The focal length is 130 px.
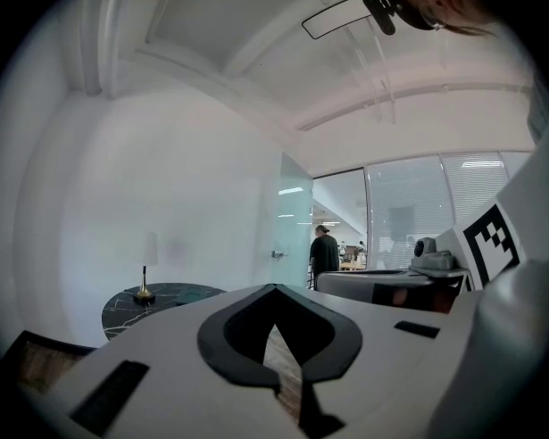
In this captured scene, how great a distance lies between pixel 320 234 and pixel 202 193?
80.50 inches

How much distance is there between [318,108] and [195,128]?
2.193 m

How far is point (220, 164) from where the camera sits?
1.183 meters

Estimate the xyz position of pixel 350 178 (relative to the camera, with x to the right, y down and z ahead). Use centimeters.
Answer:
(126.9, -69.4, 203.0)

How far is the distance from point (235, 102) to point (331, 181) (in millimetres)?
1990

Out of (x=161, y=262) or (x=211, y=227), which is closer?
(x=161, y=262)

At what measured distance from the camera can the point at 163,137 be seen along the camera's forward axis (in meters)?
0.799

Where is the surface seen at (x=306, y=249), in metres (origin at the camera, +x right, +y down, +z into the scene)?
(0.496, 0.463, 2.024)

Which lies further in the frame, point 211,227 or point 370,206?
point 370,206

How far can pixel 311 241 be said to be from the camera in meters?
2.347

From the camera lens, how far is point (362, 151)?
1.720 meters

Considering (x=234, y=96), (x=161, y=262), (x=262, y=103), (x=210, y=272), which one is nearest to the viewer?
(x=161, y=262)

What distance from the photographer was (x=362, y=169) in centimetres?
176.1

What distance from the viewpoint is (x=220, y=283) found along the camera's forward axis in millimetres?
1116

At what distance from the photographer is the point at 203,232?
1049mm

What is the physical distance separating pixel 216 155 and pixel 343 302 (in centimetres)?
139.6

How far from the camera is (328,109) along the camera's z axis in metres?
1.917

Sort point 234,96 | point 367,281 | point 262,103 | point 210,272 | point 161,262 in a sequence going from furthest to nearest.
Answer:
point 262,103 > point 234,96 > point 210,272 > point 161,262 > point 367,281

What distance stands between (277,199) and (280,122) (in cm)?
157.8

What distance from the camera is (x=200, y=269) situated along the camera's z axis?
1006 millimetres

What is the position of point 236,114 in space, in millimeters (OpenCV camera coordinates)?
(-444, -1225, 1300)

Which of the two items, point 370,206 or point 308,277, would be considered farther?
point 308,277

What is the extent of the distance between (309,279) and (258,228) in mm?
1394
